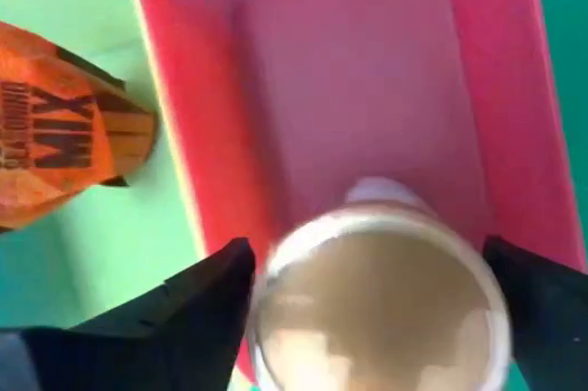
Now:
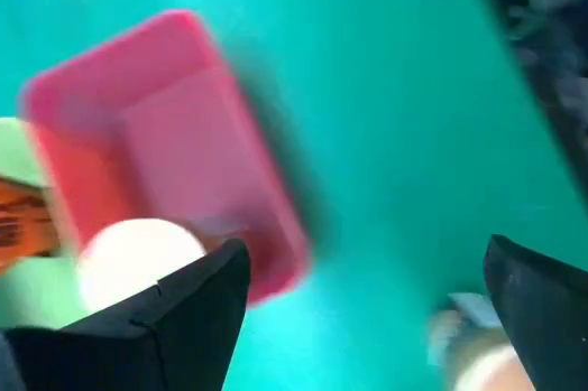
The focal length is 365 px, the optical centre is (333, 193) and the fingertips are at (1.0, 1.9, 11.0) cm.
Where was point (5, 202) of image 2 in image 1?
[72, 96]
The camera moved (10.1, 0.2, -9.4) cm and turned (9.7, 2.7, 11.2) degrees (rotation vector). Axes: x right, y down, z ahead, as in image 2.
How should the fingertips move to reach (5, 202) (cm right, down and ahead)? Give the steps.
In image 1: (72, 96)
Lens distortion: small, but the parallax is too slight for a reliable depth
Estimated depth ~ 24.4 cm
Right of the camera ~ -22.3 cm
Down from the camera ~ 0.6 cm
From the fingertips = (right, down, depth) - fingertips = (-22.3, 0.6, 24.4) - (1.0, 1.9, 11.0) = (-23.3, -1.3, 13.4) cm
Is that point where the fingertips would close? no
